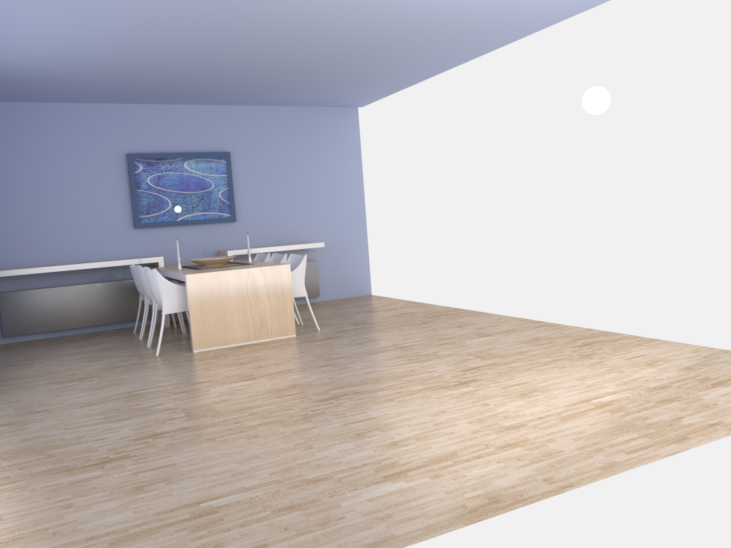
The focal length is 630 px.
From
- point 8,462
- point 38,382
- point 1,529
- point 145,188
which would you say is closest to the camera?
point 1,529

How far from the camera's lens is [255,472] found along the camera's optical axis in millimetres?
2837

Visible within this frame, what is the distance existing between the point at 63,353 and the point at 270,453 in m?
4.06

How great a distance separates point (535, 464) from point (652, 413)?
0.91 metres

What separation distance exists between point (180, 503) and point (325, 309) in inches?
217

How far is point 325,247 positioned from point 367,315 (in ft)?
6.15

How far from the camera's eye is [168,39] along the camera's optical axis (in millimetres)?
5243

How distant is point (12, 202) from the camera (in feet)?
23.4

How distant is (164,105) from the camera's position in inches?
308

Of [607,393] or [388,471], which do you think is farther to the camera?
[607,393]

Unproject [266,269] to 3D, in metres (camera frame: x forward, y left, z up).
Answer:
(6.07, 0.95, 0.04)

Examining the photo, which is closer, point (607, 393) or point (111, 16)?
point (607, 393)

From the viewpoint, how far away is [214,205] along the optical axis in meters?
8.09

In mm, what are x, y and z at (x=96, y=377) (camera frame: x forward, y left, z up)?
(5065, 2156, -825)

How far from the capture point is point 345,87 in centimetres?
761

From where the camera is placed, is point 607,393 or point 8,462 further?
point 607,393

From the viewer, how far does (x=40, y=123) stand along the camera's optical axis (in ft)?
23.7

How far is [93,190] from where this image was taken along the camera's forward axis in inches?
295

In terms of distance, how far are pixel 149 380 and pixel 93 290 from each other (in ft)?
10.4

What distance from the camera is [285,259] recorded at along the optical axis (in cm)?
697

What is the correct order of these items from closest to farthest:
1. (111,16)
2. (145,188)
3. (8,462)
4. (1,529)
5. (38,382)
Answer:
(1,529) → (8,462) → (111,16) → (38,382) → (145,188)

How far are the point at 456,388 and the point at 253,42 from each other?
3491 millimetres

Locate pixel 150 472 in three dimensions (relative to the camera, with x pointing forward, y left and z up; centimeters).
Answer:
(294, 100, -92)
